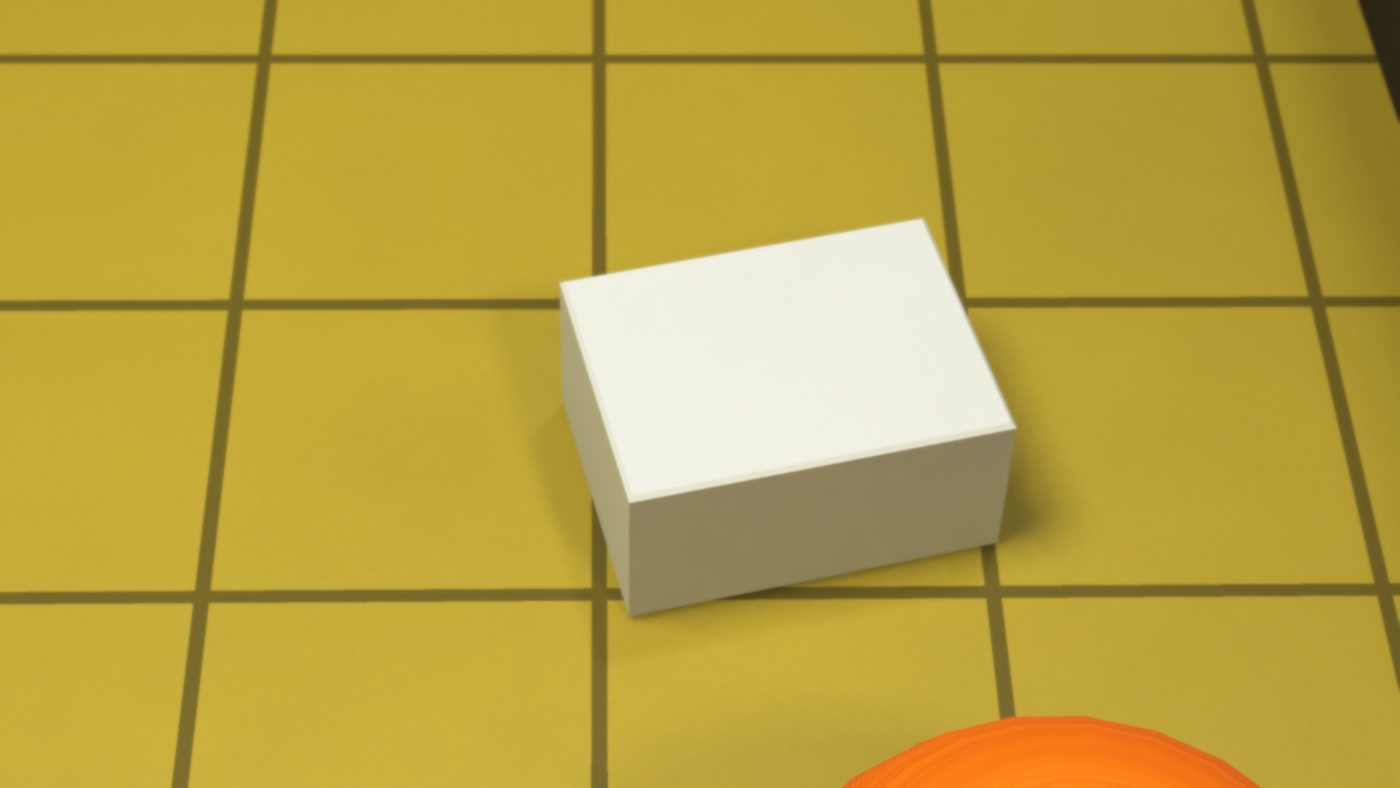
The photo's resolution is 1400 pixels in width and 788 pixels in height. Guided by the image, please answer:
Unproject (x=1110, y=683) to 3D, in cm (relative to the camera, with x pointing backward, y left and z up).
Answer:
(-33.3, -4.9, -3.5)

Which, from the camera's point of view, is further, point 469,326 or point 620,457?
point 469,326

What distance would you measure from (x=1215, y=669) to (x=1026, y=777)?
0.283ft

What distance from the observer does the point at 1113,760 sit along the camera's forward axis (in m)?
0.258

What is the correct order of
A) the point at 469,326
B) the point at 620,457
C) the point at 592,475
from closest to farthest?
the point at 620,457
the point at 592,475
the point at 469,326

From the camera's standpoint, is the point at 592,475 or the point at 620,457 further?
the point at 592,475

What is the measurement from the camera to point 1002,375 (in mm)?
365

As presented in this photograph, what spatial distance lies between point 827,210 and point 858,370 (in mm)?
55

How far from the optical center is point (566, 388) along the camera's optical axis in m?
0.354

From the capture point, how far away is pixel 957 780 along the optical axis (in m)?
0.257

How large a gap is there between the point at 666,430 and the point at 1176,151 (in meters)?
0.105

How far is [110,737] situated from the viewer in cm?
32.5

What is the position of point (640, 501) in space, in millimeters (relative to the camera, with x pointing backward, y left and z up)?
(-321, 7, -12)

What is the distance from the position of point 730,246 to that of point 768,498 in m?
0.062

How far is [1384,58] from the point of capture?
40.4cm

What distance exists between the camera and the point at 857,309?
0.340 m

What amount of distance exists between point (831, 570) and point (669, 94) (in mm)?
89

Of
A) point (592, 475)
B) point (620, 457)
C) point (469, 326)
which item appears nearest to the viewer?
point (620, 457)

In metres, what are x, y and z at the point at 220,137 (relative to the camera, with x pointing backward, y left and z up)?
(-0.391, 0.068, 0.036)

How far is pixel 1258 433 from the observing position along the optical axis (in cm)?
35.9

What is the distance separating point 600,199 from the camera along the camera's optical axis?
385 mm

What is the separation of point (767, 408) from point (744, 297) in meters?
0.018
